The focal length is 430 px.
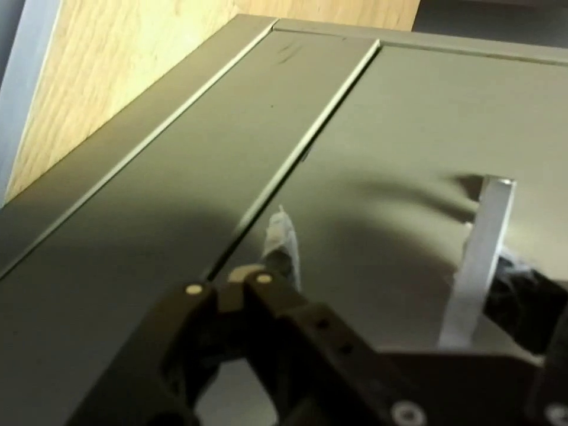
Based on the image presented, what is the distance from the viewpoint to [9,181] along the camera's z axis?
234 millimetres

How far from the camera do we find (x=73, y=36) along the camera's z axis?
9.66 inches

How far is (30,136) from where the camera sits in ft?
0.79

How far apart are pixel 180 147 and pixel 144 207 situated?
47 mm

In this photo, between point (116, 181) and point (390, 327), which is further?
point (116, 181)

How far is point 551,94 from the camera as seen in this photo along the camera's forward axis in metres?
0.23

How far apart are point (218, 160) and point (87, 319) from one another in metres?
0.10

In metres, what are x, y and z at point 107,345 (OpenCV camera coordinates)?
(-0.065, 0.049, 0.162)

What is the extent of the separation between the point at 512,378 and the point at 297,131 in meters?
0.17

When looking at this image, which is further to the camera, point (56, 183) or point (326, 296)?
point (56, 183)

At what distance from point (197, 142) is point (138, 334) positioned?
0.534 ft

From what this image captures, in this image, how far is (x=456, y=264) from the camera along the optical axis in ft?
0.55

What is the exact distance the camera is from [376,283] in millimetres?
168

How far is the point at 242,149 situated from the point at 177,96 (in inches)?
3.16

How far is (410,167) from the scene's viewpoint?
21.0 centimetres

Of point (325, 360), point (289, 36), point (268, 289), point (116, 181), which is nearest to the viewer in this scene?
point (325, 360)

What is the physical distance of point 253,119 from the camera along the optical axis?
252 mm

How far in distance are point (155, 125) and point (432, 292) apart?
0.19 meters

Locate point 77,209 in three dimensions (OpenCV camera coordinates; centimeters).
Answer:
(-10.4, -0.2, 22.0)

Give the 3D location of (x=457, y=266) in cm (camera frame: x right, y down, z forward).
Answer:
(6.7, 2.1, 16.7)

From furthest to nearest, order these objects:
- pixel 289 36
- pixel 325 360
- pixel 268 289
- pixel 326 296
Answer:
pixel 289 36
pixel 326 296
pixel 268 289
pixel 325 360

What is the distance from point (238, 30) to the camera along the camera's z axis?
337 mm
